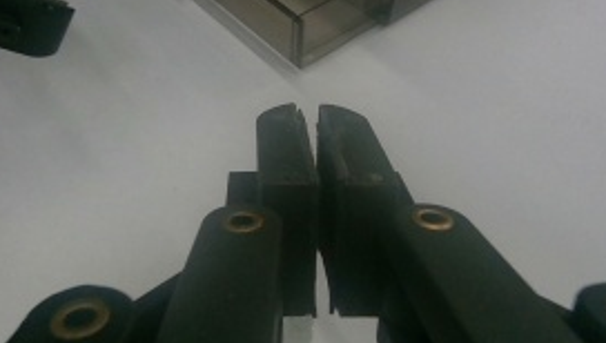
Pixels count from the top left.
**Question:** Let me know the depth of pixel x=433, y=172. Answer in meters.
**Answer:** I'd estimate 0.220 m.

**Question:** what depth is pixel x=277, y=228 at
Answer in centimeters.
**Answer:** The camera is 7.4 cm from pixel x=277, y=228.

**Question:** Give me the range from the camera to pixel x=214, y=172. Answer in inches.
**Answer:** I'd say 8.4 in.

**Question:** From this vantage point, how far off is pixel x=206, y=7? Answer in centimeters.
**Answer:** Pixel x=206, y=7 sits about 28.0 cm away.

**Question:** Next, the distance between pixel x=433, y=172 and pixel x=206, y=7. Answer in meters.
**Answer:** I'd say 0.162 m.

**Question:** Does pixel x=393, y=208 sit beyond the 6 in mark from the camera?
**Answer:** No.

